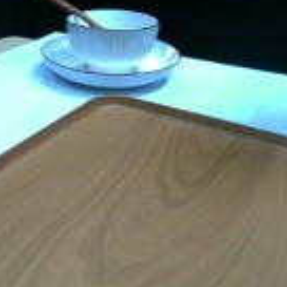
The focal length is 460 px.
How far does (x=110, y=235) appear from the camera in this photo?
31.7 centimetres

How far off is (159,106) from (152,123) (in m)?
0.03

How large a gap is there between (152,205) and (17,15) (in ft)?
2.74

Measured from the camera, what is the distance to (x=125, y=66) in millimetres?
571

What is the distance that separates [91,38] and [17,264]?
341 millimetres

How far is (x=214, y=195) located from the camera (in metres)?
0.38

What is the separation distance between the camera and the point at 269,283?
0.29 m

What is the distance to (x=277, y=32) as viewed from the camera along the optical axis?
0.74 metres

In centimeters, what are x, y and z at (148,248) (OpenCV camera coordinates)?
(0.2, 6.9, 31.0)

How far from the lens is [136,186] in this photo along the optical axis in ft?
1.23

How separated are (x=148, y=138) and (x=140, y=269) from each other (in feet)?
0.59

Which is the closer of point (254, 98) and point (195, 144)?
point (195, 144)

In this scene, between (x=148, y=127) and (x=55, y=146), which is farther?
(x=148, y=127)

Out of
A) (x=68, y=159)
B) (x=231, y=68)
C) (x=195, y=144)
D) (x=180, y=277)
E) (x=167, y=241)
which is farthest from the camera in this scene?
(x=231, y=68)

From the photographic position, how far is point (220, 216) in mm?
350

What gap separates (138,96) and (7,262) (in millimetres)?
309

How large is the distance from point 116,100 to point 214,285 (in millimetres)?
273

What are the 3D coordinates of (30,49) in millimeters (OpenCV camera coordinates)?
(-174, -145, 685)

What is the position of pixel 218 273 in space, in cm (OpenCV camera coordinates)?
(4.5, 8.1, 29.7)

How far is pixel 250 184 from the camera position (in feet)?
1.29

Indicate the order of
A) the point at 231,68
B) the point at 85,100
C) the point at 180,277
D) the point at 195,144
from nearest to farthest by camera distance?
the point at 180,277
the point at 195,144
the point at 85,100
the point at 231,68

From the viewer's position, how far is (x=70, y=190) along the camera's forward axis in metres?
0.36

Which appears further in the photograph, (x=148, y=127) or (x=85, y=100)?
(x=85, y=100)
